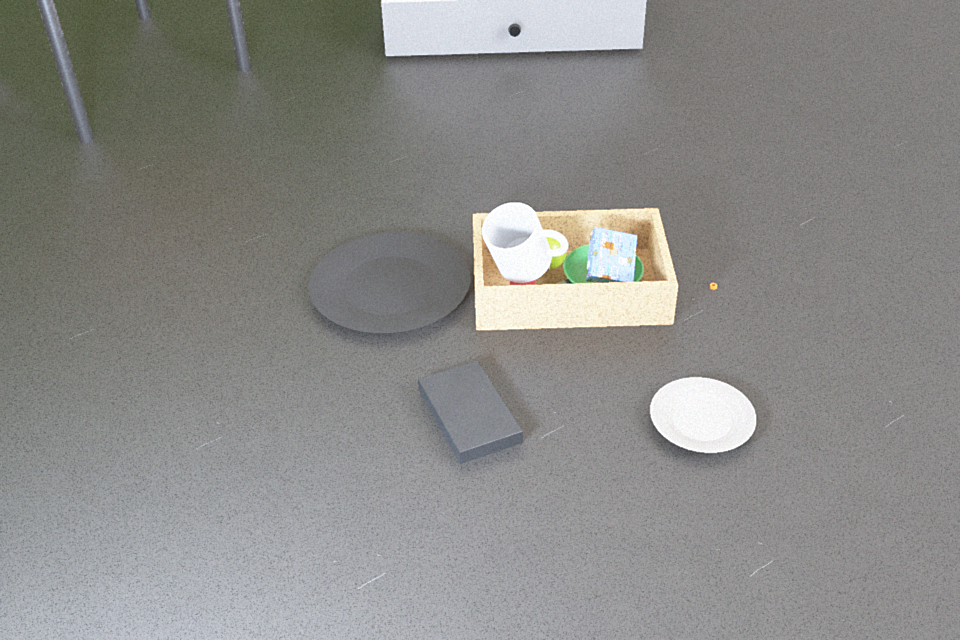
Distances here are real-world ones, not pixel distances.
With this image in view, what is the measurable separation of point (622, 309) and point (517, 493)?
36.8cm

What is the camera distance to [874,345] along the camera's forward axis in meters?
1.597

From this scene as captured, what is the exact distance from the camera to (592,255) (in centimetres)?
165.5

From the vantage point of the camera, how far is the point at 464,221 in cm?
185.7

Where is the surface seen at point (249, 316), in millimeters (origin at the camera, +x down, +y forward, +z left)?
(-5, 1677, 359)

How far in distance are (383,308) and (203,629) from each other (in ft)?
1.951

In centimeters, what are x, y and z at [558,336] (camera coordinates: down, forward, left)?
(2.5, 162.7, -11.9)

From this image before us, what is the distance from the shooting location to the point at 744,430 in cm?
145.5

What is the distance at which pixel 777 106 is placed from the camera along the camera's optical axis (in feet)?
6.989

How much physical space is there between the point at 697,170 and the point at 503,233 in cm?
48.9

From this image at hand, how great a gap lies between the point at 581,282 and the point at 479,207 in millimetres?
277

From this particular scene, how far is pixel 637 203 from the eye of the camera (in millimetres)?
1887

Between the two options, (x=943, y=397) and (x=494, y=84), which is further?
(x=494, y=84)

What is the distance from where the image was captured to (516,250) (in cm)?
157.4

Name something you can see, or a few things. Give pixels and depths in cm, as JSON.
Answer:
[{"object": "plate", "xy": [389, 282], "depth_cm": 172.7}]

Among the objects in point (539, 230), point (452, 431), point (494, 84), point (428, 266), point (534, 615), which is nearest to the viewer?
point (534, 615)

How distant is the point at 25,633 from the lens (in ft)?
4.111

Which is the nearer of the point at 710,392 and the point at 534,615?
the point at 534,615
